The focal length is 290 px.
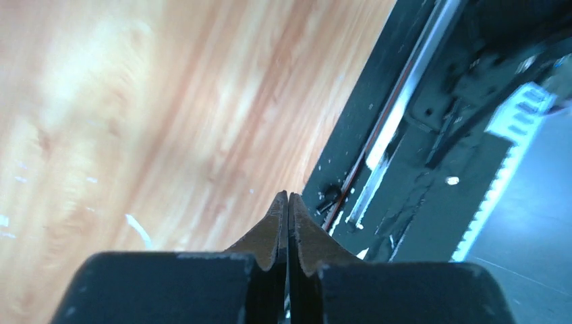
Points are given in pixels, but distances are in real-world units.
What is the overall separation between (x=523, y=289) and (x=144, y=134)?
0.38m

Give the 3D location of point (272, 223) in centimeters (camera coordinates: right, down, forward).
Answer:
(-0.7, 2.0, 10.2)

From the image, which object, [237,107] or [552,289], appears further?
[552,289]

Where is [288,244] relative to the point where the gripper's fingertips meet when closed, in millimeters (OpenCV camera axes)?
(1, 6, -62)

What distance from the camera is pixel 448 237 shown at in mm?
266

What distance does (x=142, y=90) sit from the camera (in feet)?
0.75

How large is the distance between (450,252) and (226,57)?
0.26 m

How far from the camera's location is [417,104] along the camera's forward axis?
0.24 m

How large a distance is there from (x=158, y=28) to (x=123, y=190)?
133 mm

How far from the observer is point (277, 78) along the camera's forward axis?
235mm

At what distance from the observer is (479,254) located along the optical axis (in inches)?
10.72

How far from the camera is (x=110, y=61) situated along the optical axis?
223 mm

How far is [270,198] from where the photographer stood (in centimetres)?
25.0

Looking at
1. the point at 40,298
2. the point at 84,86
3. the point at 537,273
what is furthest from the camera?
the point at 537,273

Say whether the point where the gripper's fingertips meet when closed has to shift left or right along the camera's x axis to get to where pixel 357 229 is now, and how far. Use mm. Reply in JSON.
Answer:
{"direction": "right", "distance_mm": 61}

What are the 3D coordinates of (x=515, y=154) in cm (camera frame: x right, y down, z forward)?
(20.2, -0.9, 25.9)

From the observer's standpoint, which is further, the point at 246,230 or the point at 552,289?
the point at 552,289

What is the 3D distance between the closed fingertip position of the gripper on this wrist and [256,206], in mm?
106

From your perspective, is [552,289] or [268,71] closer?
[268,71]

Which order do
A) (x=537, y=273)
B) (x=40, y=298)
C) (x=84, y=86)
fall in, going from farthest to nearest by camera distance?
(x=537, y=273)
(x=40, y=298)
(x=84, y=86)

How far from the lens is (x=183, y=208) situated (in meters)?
0.25

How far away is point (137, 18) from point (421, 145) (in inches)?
9.92

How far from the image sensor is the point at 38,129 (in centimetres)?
22.7

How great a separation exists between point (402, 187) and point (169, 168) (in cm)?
20.0

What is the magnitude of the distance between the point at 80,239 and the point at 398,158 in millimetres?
280

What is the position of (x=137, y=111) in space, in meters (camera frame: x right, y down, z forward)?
(-0.122, -0.043, 0.230)

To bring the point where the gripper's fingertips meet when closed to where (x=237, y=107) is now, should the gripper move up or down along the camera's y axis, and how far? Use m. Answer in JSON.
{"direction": "up", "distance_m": 0.064}
